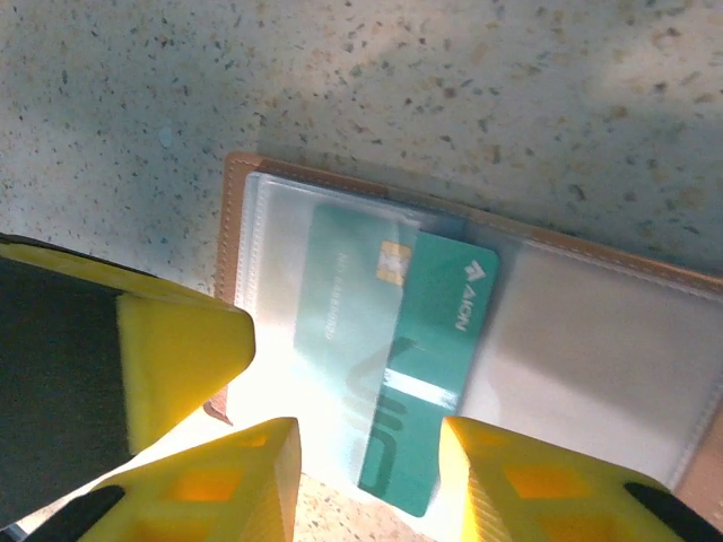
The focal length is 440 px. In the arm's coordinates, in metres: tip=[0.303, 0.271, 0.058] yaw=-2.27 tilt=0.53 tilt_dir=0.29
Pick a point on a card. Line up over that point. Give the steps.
Card: pixel (424, 361)
Where the gripper would land: (422, 381)
Gap right in the picture: about 0.000 m
Gap up in the picture: about 0.006 m
Picture right, in the arm's axes = (cos(yaw), sin(yaw)) = (cos(-2.27), sin(-2.27)) = (-0.644, -0.765)
Picture up, in the arm's axes = (-sin(yaw), cos(yaw)) = (0.765, -0.644)
Move = gap right * picture right + gap up * picture up = 0.000 * (-0.644, -0.765) + 0.006 * (0.765, -0.644) = (0.005, -0.004) m
Goal = tip + move = (0.303, 0.271) + (0.005, -0.004) = (0.308, 0.267) m
Distance to move = sqrt(0.005^2 + (-0.004)^2) = 0.006 m
Already lined up (within 0.02 m)? 0.006 < 0.02, so yes
